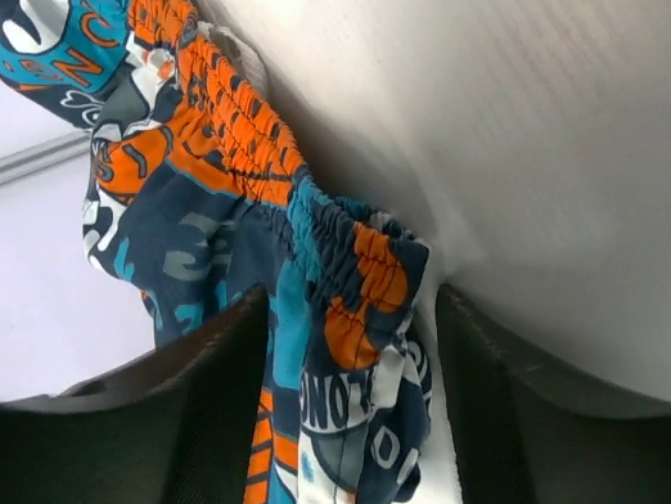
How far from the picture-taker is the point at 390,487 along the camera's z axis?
5.85 inches

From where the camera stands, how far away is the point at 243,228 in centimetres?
17.4

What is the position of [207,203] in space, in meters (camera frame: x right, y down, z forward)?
(-0.045, -0.017, 0.179)

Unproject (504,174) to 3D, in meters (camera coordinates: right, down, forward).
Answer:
(0.035, -0.016, 0.105)

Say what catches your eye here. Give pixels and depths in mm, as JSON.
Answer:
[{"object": "gathered orange-and-teal waistband", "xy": [248, 135], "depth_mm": 171}]

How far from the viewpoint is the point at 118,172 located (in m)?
0.250

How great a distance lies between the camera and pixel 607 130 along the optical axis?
81 mm

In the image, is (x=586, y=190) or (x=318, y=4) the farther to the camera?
(x=318, y=4)

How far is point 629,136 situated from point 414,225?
7.0 cm

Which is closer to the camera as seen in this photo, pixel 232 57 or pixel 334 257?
pixel 334 257

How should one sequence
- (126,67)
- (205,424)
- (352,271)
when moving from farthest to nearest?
(126,67) > (352,271) > (205,424)

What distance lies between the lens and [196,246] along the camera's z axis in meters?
0.177

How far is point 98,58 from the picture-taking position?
0.274 meters

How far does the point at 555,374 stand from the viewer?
8.6 centimetres

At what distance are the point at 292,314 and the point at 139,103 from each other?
17.0cm

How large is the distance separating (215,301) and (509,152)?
0.128m

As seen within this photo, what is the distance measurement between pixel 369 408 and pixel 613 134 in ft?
0.303

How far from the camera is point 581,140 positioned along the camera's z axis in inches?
3.38
